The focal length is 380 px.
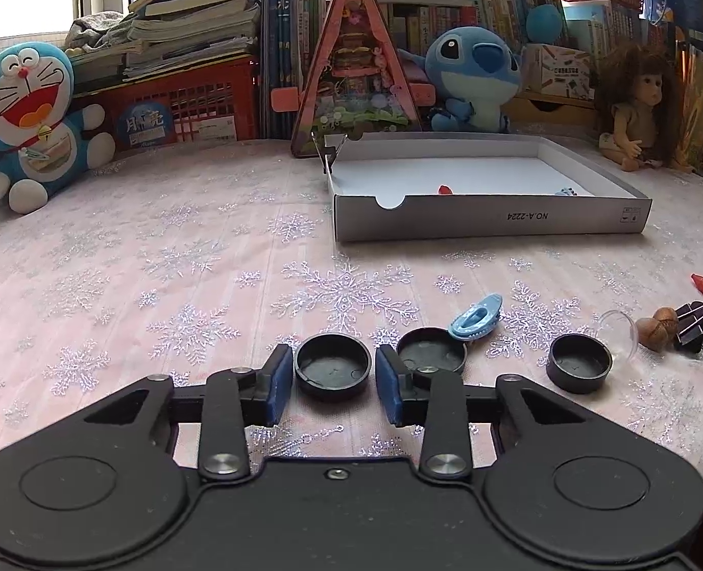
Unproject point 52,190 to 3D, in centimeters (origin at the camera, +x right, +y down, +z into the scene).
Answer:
(-43.3, -13.2, 41.5)

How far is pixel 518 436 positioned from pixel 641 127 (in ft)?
2.318

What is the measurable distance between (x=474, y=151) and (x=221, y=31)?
40.2cm

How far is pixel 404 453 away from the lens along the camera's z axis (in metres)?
0.136

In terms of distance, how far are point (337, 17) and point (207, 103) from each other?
246 millimetres

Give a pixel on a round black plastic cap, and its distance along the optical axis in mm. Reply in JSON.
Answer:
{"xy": [333, 366], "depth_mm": 165}

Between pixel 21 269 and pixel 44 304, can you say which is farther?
pixel 21 269

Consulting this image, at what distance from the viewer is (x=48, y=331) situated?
18.4 centimetres

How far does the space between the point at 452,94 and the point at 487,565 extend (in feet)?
1.798

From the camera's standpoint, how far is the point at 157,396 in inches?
3.24

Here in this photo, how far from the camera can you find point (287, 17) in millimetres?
464

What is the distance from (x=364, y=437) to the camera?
143 millimetres

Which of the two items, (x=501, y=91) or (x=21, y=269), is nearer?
(x=21, y=269)

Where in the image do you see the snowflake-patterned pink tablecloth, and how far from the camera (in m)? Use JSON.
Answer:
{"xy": [161, 271], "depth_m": 0.243}

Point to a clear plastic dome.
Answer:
[621, 333]

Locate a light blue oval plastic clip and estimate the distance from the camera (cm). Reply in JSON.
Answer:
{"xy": [475, 319], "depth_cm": 19.3}

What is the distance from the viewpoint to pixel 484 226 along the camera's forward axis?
272 mm

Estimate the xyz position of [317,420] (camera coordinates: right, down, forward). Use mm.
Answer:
(-13, 55, 150)

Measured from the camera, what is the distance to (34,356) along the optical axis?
0.165 metres

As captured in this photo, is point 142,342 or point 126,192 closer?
point 142,342

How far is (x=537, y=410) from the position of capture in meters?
0.085
